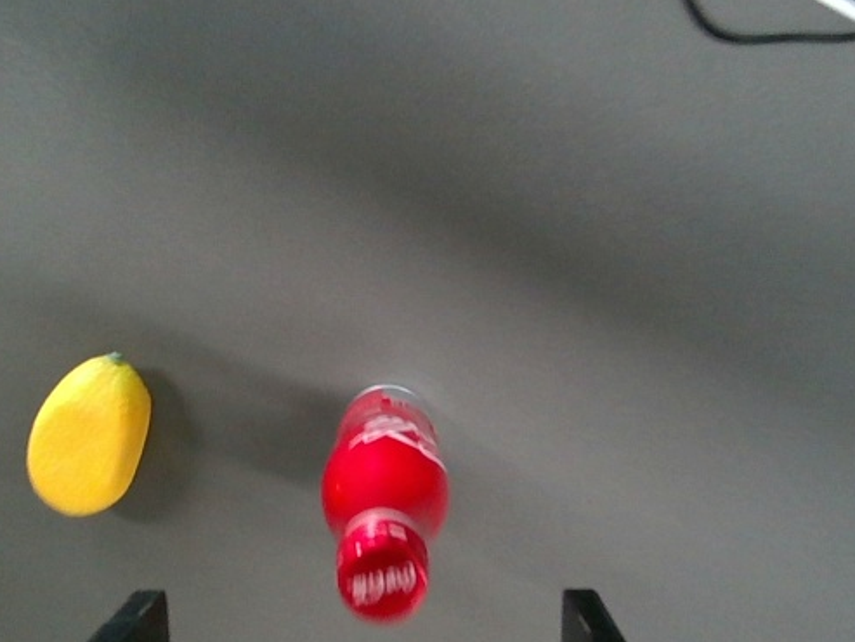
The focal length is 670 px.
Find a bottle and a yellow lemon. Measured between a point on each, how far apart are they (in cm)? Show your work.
Bottle: pixel (384, 486), depth ≈ 23.4 cm
Yellow lemon: pixel (92, 438), depth ≈ 31.8 cm
Gap across the image ≈ 14.1 cm
Depth gap = 31.8 − 23.4 = 8.4 cm
Straight-line distance = √(gap across the image² + depth gap²) = √(14.1² + 8.4²) = 16.4 cm
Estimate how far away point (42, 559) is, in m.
0.367
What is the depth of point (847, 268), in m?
0.359
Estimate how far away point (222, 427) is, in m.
0.359
